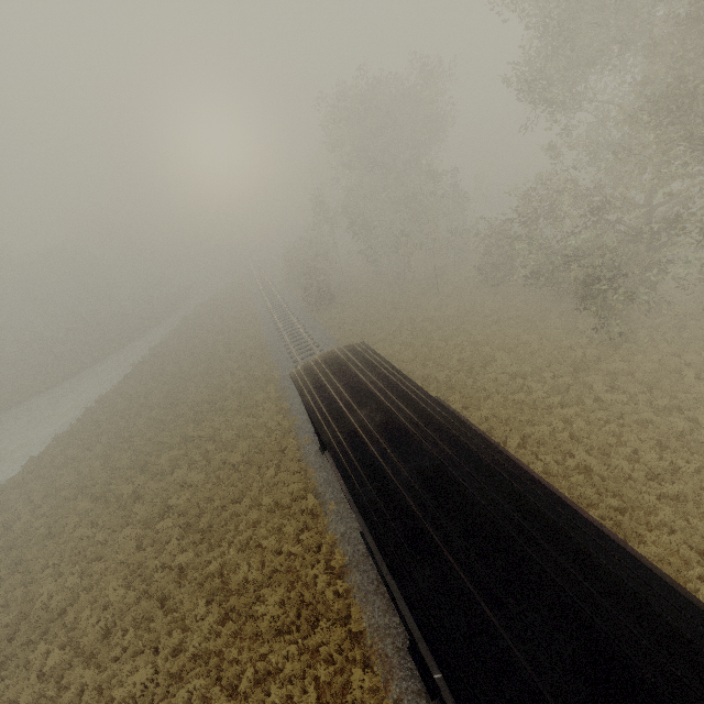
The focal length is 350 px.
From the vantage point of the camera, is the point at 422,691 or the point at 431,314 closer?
the point at 422,691

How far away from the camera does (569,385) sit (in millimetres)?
17188

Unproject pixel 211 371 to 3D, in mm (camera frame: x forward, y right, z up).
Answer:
(31219, -12439, -1707)

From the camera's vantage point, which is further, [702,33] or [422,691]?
[702,33]

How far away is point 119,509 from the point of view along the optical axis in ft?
59.5

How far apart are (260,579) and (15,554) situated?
14.1 m

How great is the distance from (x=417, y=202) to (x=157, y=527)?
100ft

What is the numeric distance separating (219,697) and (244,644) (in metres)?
1.31

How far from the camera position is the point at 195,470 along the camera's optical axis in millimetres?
19406

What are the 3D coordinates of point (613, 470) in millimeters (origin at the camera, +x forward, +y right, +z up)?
(12617, 9364, -4239)

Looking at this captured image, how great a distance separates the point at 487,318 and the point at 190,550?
21630mm

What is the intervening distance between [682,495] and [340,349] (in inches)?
490

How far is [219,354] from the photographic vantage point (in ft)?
111

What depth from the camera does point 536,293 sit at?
25531 millimetres

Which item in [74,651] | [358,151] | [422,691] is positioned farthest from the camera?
[358,151]

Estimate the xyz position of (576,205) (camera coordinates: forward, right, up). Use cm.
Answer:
(1920, 1227, 801)

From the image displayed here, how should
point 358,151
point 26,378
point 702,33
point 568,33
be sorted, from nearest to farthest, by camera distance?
point 702,33, point 568,33, point 358,151, point 26,378

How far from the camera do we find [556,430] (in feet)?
48.5

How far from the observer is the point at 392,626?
9.98 meters

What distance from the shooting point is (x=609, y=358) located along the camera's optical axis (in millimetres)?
17531

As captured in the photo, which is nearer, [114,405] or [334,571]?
[334,571]

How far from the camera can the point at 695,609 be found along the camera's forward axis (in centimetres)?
476
